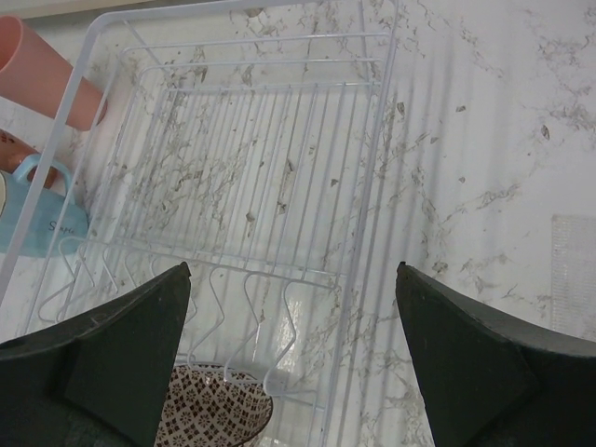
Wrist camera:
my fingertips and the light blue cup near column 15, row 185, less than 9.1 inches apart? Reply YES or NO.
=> NO.
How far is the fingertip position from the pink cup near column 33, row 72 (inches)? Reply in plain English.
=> Straight-line range from the fingertips to the pink cup near column 33, row 72: 16.5 inches.
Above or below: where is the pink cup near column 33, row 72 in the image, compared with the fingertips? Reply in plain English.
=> The pink cup near column 33, row 72 appears above the fingertips in the image.
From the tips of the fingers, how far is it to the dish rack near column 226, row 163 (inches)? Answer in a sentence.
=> The gap from the gripper tips to the dish rack near column 226, row 163 is around 11.3 inches.
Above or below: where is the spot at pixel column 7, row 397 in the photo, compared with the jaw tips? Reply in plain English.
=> The spot at pixel column 7, row 397 appears below the jaw tips in the photo.
